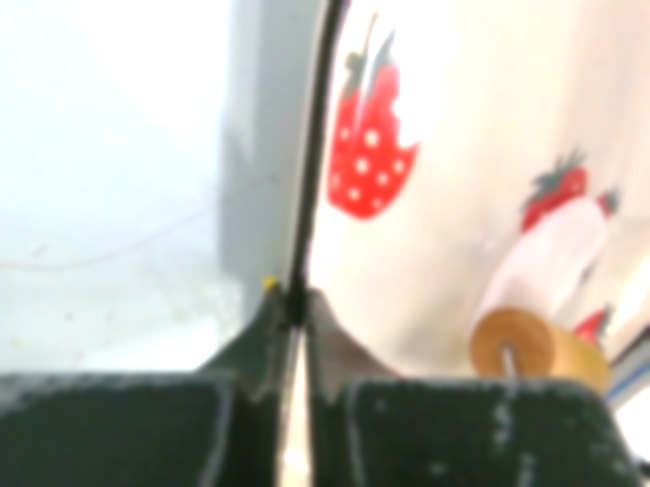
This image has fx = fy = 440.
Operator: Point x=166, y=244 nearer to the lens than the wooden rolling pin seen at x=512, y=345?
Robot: yes
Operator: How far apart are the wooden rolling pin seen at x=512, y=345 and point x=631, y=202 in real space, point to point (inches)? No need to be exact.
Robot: 5 in
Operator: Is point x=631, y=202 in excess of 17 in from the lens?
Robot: no
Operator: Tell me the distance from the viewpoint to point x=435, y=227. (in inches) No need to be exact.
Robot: 7 in
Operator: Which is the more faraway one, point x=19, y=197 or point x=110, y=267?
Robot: point x=110, y=267
